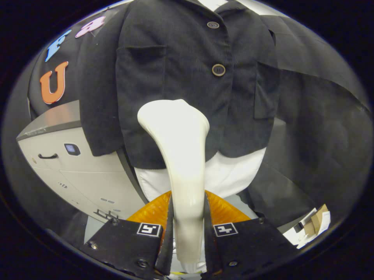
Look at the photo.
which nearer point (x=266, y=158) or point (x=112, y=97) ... Point (x=112, y=97)
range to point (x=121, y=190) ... 34.7 centimeters
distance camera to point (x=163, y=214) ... 8.9 centimeters
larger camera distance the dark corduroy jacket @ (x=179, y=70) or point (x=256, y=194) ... Point (x=256, y=194)
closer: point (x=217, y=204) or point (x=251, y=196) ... Point (x=217, y=204)
